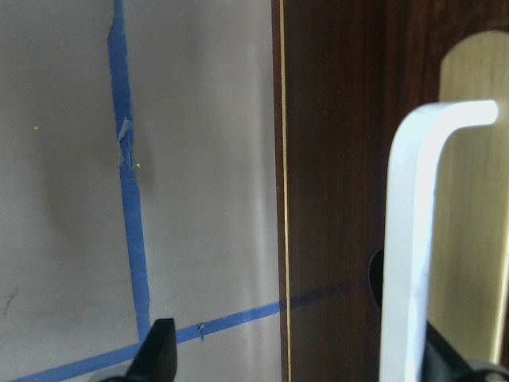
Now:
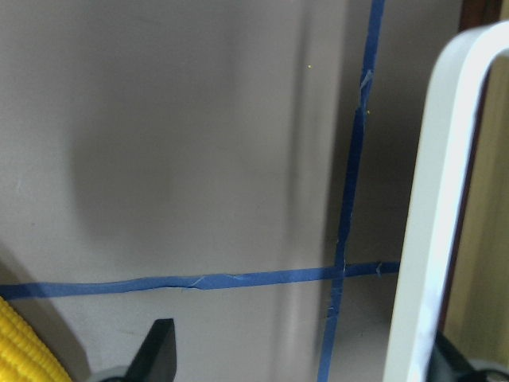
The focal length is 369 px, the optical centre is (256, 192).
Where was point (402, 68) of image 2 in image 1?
[172, 109]
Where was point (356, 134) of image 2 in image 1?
[128, 192]
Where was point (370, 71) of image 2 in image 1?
[126, 119]
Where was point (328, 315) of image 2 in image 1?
out of view
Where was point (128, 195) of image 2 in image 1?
out of view
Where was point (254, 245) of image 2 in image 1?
[17, 345]
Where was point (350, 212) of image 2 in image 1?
[144, 279]
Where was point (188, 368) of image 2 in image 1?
out of view
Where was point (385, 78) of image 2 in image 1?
[151, 123]
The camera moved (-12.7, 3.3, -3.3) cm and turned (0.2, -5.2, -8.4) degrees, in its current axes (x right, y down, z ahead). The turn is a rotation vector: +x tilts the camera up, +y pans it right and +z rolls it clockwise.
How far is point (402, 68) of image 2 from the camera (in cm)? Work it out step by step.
Match in image 1: (172, 109)
Lens distortion: small
Corrected for the turn = (172, 109) rotated by (-0.2, 5.2, 8.4) degrees = (219, 103)
Parallax in x = 219 - 402 = -183 px
Pixels from centre = 219 - 256 = -37 px
Depth = (focal length · move right - pixels from centre · move ahead) / parallax = (369 · (-12.7) - (-37) · (-3.3)) / (-183) = (-4686.3 - 122.1) / (-183) = -4808.4 / (-183) = 26.3 cm
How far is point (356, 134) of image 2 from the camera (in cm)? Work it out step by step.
Match in image 1: (128, 192)
Lens distortion: small
Corrected for the turn = (128, 192) rotated by (-0.2, 5.2, 8.4) degrees = (166, 177)
Parallax in x = 166 - 356 = -190 px
Pixels from centre = 166 - 256 = -90 px
Depth = (focal length · move right - pixels from centre · move ahead) / parallax = (369 · (-12.7) - (-90) · (-3.3)) / (-190) = (-4686.3 - 297) / (-190) = -4983.3 / (-190) = 26.2 cm
